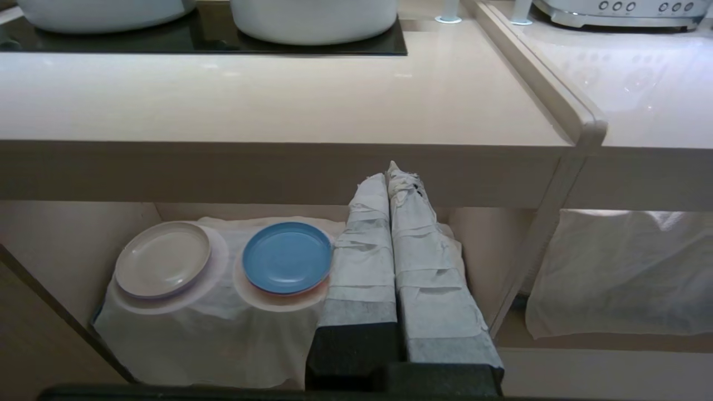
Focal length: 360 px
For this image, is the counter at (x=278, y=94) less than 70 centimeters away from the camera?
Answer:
yes
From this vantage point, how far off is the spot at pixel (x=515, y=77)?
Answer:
51.0 centimeters
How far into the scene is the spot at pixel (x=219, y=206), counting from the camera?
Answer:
87.4 centimeters
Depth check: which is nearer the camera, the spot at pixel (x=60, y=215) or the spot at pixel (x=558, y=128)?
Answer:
the spot at pixel (x=558, y=128)
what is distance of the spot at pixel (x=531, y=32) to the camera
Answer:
68.0 centimeters
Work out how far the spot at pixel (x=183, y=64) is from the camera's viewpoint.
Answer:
54.8 centimeters
